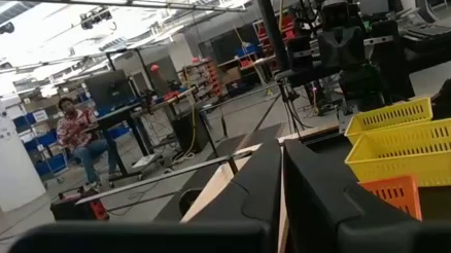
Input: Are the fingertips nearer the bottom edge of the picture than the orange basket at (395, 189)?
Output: No.
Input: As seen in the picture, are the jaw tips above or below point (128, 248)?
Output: Above.
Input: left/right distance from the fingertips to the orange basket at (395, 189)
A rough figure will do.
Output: Right 170 mm.
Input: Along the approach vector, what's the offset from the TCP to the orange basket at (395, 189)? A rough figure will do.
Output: ~253 mm.
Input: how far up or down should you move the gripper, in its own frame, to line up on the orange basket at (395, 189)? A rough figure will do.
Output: Down 198 mm.
